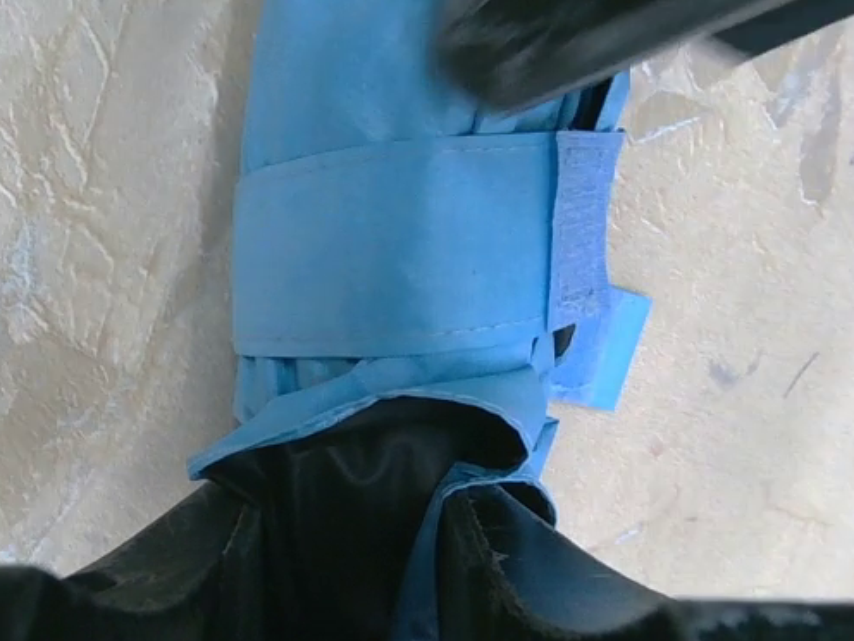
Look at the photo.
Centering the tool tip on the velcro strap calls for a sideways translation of 10 mm right.
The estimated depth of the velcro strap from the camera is 107 mm.
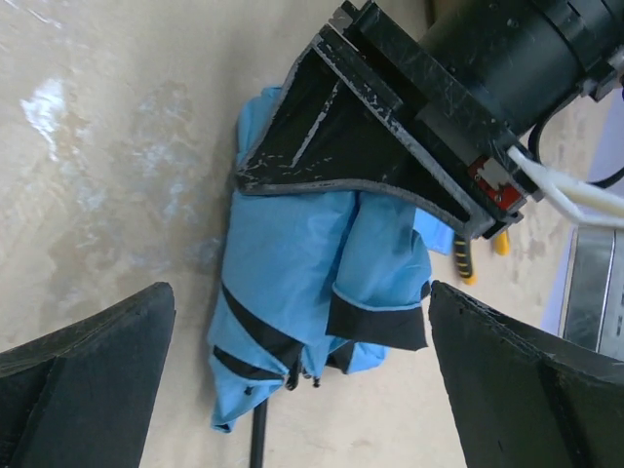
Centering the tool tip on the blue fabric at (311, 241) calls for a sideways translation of 4 mm right.
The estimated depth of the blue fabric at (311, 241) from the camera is 192 mm.
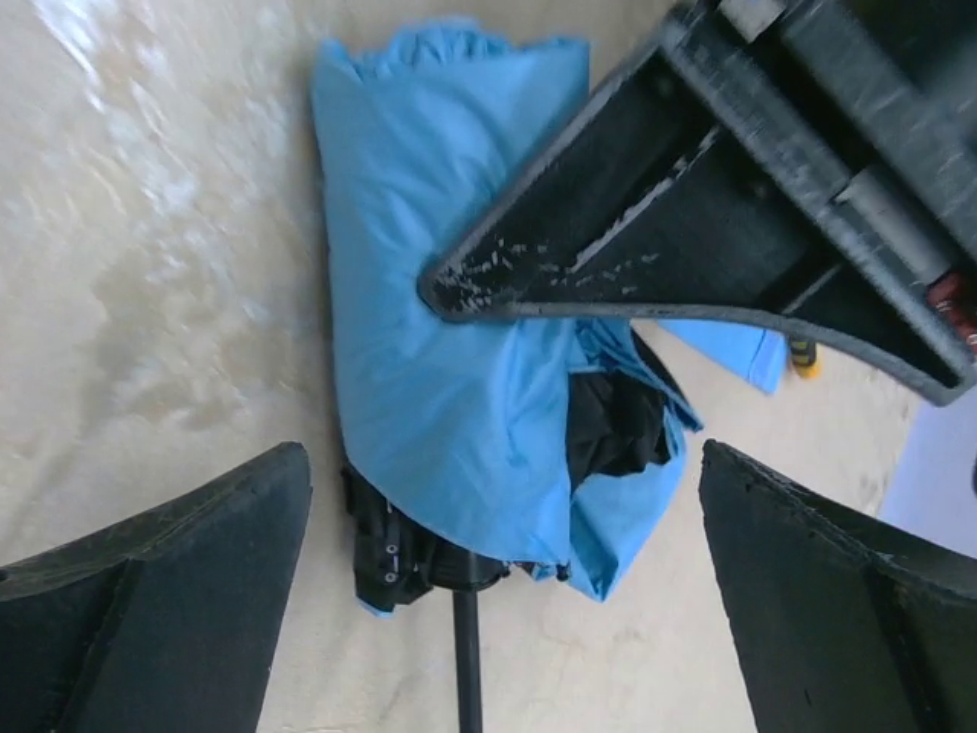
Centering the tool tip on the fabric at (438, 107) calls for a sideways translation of 16 mm left.
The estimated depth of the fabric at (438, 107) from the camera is 162 mm.
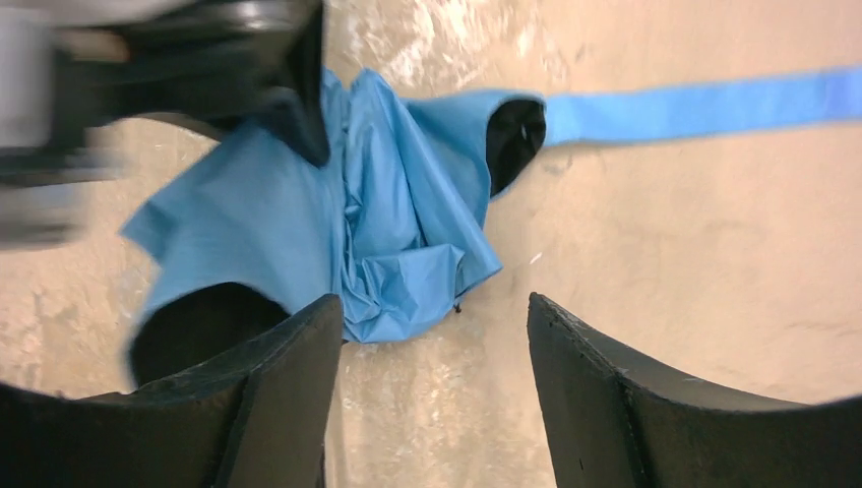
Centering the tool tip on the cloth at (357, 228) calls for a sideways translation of 43 mm left.
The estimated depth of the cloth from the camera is 245 mm.
